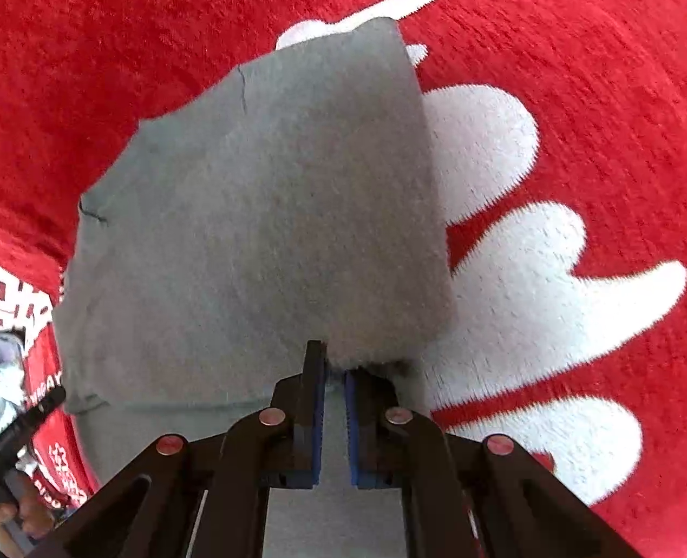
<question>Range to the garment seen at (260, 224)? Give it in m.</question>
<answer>0.149 m</answer>
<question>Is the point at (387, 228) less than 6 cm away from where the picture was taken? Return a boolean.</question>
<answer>False</answer>
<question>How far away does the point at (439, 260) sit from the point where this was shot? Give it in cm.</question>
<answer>11.4 cm</answer>
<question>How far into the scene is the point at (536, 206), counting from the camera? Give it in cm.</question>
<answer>10.5 cm</answer>
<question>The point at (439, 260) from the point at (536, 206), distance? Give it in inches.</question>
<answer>1.7 in</answer>
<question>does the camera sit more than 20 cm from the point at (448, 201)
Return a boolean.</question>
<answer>False</answer>
